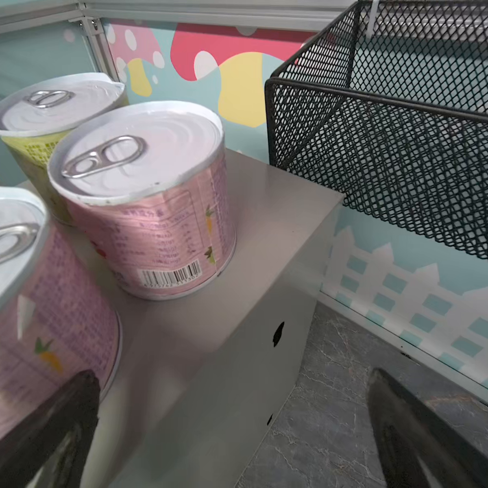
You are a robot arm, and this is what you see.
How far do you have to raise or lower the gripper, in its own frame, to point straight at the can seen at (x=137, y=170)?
2.4 inches up
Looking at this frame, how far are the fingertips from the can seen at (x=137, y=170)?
3.3 inches
